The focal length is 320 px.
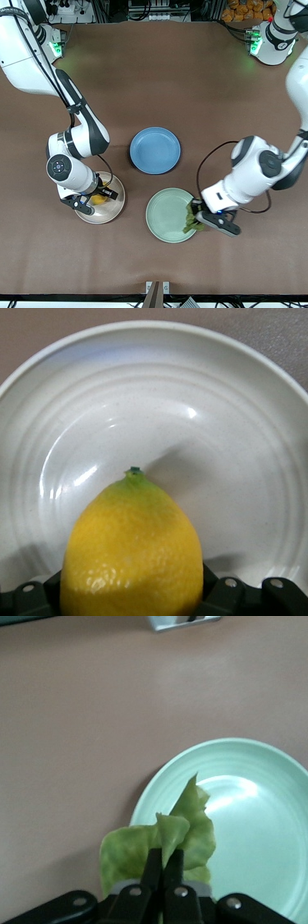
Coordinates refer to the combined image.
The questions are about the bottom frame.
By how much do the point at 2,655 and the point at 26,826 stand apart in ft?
0.506

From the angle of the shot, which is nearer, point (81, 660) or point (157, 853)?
point (157, 853)

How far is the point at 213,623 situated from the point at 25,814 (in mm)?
269

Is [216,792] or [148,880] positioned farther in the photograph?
[216,792]

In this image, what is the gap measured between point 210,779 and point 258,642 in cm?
17.5

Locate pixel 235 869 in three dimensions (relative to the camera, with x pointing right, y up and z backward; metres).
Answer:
(0.073, -0.088, -0.281)

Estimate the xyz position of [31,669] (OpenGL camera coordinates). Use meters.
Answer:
(-0.110, 0.091, -0.295)

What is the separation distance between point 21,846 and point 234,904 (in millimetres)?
206

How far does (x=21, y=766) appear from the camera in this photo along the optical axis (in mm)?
278

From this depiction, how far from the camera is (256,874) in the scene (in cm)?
28.3

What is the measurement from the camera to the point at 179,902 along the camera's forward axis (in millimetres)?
113

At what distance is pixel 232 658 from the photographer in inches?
13.22

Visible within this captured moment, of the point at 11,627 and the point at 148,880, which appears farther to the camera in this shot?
the point at 11,627

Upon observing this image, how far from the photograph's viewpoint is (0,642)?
296mm

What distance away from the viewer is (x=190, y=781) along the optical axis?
202 mm

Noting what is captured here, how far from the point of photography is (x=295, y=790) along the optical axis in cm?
30.0

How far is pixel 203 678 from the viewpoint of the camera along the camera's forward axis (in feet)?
1.064
